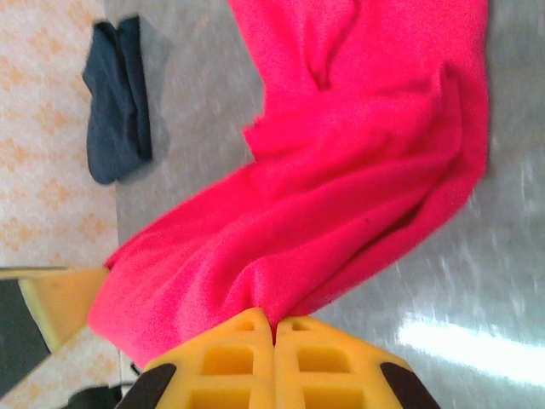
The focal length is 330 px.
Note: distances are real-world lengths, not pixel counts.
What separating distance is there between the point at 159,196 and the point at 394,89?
375 mm

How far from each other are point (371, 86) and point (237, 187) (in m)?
0.102

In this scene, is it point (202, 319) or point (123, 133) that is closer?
point (202, 319)

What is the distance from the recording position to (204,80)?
1.156ft

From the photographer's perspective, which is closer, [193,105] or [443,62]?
[443,62]

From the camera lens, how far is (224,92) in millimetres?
326

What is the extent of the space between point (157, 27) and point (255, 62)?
0.283 m

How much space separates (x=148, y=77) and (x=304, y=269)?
46.9 centimetres

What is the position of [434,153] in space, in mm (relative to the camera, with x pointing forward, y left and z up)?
(154, -74, 22)

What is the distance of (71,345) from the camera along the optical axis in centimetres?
62.8

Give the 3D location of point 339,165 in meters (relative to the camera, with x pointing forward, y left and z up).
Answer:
(0.180, -0.034, 0.019)

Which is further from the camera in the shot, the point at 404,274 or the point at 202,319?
the point at 404,274

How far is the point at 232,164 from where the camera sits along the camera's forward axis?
32.1cm

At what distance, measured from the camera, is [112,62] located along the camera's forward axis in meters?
0.478

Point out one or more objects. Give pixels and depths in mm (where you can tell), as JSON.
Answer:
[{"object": "crimson-pink t-shirt", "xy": [358, 170]}, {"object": "patterned wall", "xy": [38, 128], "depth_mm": 607}, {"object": "navy t-shirt", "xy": [120, 97], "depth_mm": 491}]

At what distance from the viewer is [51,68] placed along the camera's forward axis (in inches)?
24.61

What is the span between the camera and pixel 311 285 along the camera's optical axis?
0.098 m

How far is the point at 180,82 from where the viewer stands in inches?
15.68
